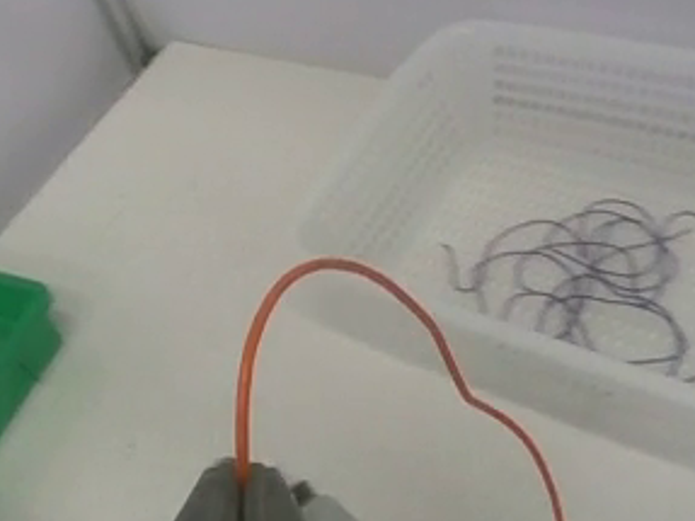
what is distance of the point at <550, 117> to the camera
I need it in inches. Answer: About 31.0 inches
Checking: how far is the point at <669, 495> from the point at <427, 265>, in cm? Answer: About 25.8 centimetres
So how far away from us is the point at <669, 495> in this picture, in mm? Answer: About 604 millimetres
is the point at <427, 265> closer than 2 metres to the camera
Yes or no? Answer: Yes
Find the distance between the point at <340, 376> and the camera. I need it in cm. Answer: About 72.0 centimetres
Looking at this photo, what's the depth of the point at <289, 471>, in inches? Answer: About 26.5 inches
